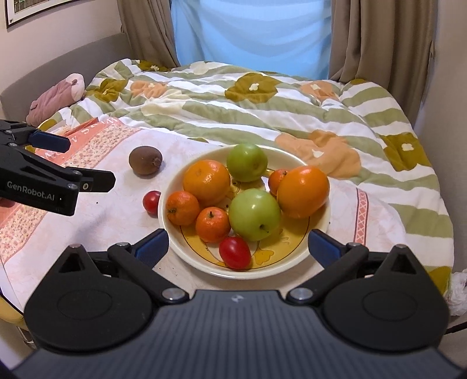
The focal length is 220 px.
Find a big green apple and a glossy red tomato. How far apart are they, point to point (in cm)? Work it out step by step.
Big green apple: at (253, 211), depth ≈ 21.4 cm
Glossy red tomato: at (234, 250), depth ≈ 20.6 cm
Gap across the image ≈ 4.3 cm
Depth gap = 21.4 − 20.6 = 0.8 cm
Straight-line distance = √(gap across the image² + depth gap²) = √(4.3² + 0.8²) = 4.4 cm
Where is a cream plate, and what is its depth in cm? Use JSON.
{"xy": [284, 249], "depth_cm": 22.8}
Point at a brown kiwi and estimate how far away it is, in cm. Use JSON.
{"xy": [145, 159], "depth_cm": 31.9}
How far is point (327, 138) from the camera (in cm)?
68.2
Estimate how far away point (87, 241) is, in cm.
24.2
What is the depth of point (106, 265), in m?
0.077
